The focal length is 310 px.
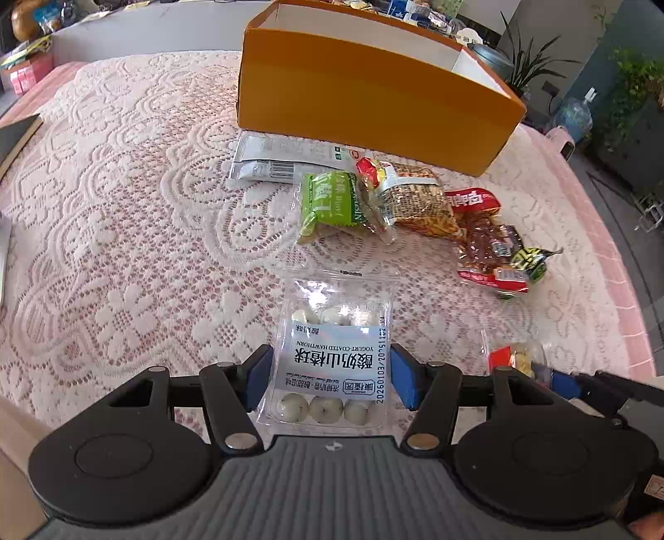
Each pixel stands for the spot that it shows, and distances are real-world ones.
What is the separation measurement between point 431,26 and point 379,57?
5.402 feet

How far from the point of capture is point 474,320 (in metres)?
0.236

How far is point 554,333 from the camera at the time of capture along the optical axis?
0.252 meters

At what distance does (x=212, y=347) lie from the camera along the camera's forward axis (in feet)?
0.590

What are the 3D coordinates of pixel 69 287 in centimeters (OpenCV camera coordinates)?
(-19.6, 0.7, 16.7)

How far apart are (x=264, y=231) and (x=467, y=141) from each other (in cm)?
23.9

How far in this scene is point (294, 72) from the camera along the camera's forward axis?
9.17 inches

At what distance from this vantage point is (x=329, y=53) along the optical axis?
216mm

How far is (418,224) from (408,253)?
0.083 ft

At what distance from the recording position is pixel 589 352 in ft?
0.831

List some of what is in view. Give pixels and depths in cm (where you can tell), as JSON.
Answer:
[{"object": "noodle snack", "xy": [419, 199], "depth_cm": 22.9}, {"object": "open orange box", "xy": [373, 104], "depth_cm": 26.3}, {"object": "green pack", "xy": [327, 204], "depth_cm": 20.5}, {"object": "silver wrapper", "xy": [286, 160], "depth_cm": 25.9}, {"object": "white lace cloth", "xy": [124, 207]}]

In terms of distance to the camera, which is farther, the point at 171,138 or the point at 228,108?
the point at 228,108

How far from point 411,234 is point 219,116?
0.243 metres

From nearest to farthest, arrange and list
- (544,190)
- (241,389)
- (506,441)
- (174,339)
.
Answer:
(506,441) < (241,389) < (174,339) < (544,190)

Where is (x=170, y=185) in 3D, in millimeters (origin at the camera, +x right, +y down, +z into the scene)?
(-140, -79, 232)

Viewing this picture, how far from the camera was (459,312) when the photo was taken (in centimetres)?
23.5

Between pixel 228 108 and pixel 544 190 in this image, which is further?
pixel 544 190

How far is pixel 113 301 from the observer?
175 mm
